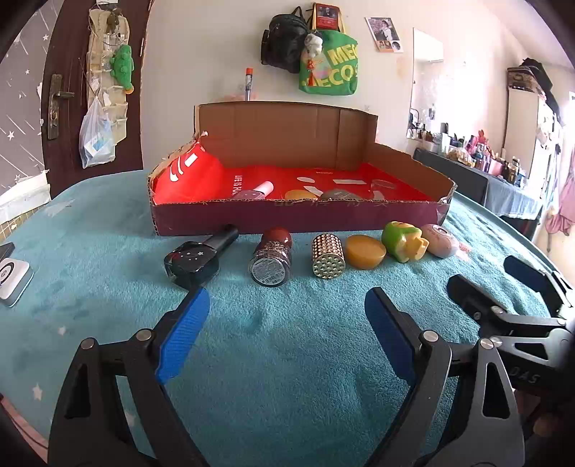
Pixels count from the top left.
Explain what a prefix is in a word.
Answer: A prefix is a group of letters added to the start of a word to change its meaning.
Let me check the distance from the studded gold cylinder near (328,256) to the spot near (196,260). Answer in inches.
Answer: 3.7
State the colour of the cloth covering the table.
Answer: Teal
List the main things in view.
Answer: Open box, small containers, covered table, hanging bags, gripper, door
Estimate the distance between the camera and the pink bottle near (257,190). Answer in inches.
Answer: 10.5
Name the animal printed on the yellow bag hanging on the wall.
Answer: The hanging bag is green, with no clear animal print.
